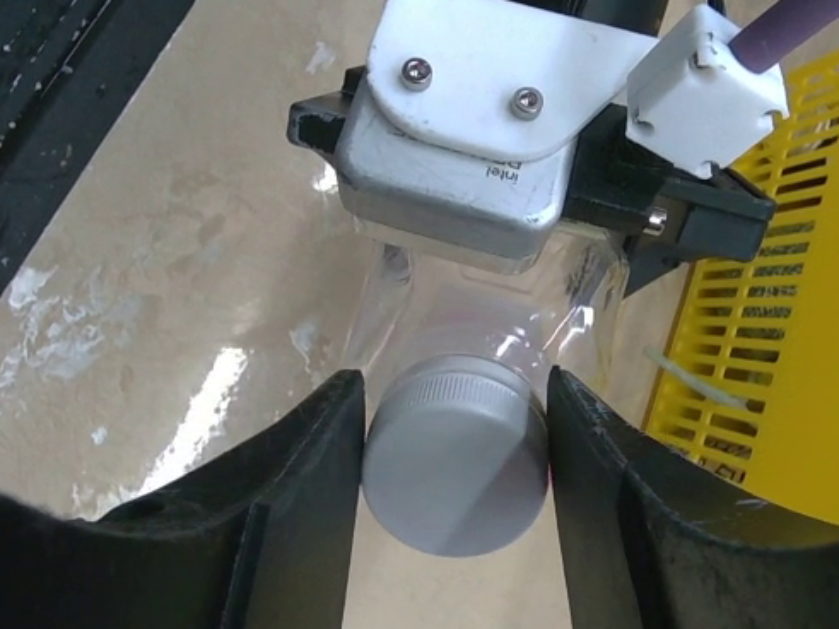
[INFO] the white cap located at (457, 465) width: 3.7 cm
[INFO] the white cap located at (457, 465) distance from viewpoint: 13.6 cm
